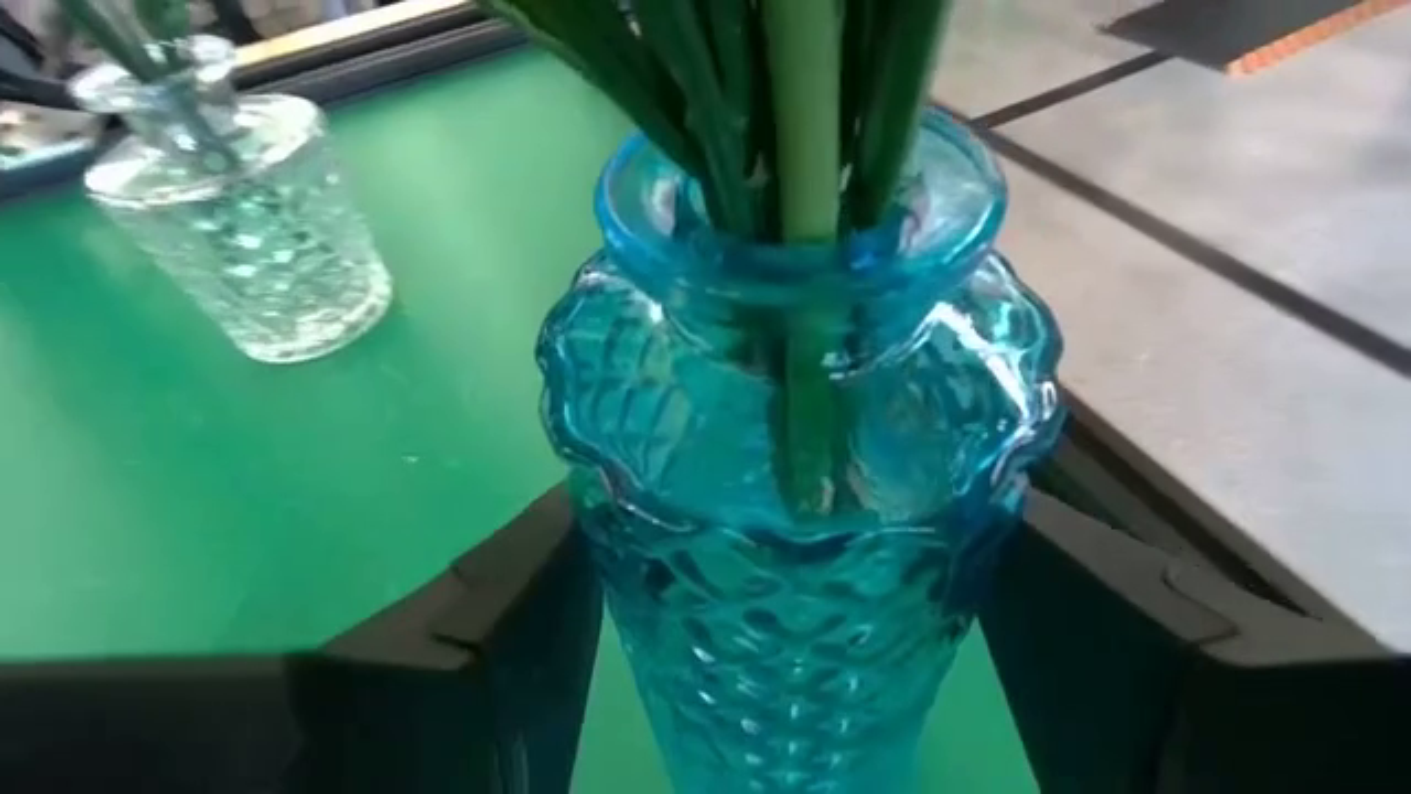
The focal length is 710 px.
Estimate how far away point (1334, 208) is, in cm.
152.5
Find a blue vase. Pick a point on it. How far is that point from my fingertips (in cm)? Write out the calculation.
Where the fingertips would meet: pixel (768, 513), depth ~ 10.9 cm
Blue vase: pixel (796, 614), depth ~ 7.5 cm
Forward = object depth - fingertip depth = 7.5 - 10.9 = -3.4 cm
Right of the fingertips ~ 0.0 cm
Down from the fingertips ~ 0.5 cm
Distance = sqrt(forward**2 + right**2 + down**2) = sqrt((-3.4)**2 + 0.0**2 + 0.5**2) = 3.4 cm
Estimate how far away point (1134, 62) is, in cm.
207.4
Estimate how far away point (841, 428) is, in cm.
6.9
